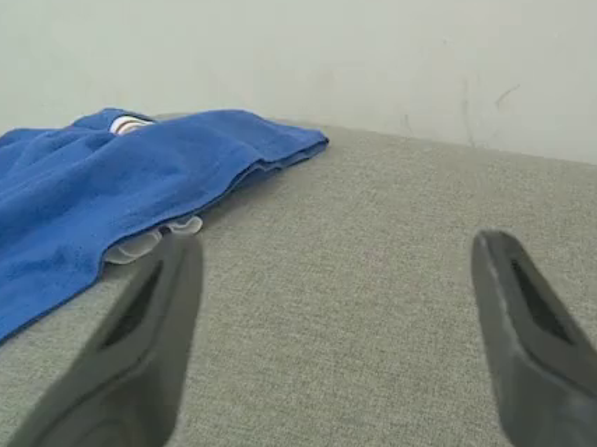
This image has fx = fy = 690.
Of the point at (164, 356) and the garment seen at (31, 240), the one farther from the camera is the garment seen at (31, 240).
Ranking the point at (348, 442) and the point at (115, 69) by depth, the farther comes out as the point at (115, 69).
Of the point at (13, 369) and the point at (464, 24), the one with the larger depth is the point at (464, 24).
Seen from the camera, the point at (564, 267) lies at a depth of 344 millimetres.
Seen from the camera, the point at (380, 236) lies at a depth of 381 millimetres.
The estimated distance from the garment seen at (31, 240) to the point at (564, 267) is 283 millimetres.
